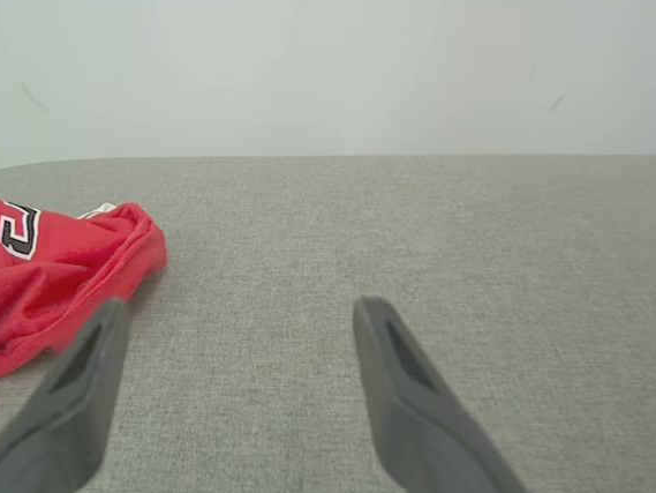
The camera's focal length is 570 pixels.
Tell me whether the surface at x=507, y=65 is closer to the camera than the surface at x=126, y=490. True or false? False.
Tell me whether the surface at x=422, y=147 is closer to the camera than the surface at x=16, y=455. True or false? False.
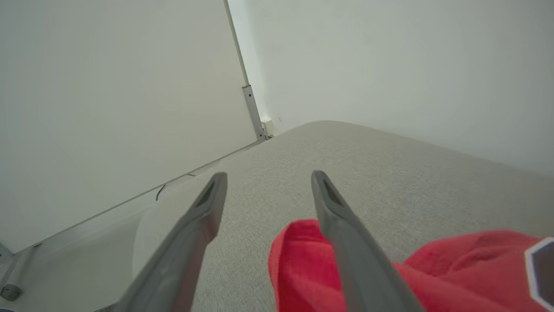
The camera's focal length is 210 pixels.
Tell me whether the metal post @ x=253, y=112 is closer to the camera than the surface at x=76, y=196. True or false? False.
Tell me whether the surface at x=195, y=104 is closer to the camera than the surface at x=513, y=197. True or false? False.
